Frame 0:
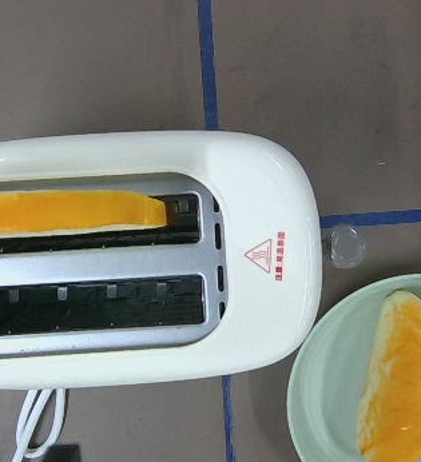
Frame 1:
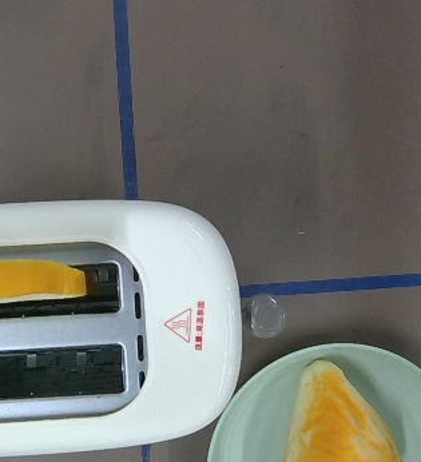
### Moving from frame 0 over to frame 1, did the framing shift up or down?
Up.

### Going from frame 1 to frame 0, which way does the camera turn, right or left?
Left.

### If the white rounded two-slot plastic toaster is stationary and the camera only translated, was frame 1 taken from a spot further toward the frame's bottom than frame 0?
No.

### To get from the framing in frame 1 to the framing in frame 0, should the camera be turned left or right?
Left.

